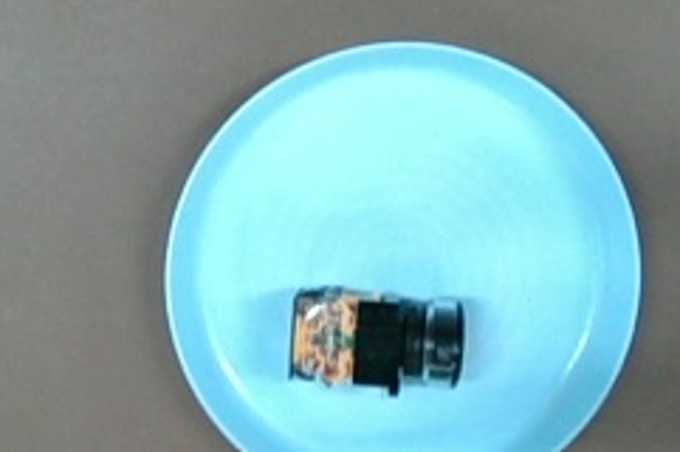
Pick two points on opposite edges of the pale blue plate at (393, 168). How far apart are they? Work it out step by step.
Physical span ≈ 18.6 cm
Opposite edges: (167, 276), (639, 276)
Span in the image = 639 - 167 = 472 px
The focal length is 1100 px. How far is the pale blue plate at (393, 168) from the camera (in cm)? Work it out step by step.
Distance from the camera = focal length * physical span / span in the image = 1100 * 18.6 / 472 = 43.3 cm
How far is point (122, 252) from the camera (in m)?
0.448
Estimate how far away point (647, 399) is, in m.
0.455
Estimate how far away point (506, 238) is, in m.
0.439
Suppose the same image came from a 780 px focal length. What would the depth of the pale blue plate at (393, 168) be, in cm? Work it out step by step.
Distance from the camera = focal length * physical span / span in the image = 780 * 18.6 / 472 = 30.7 cm
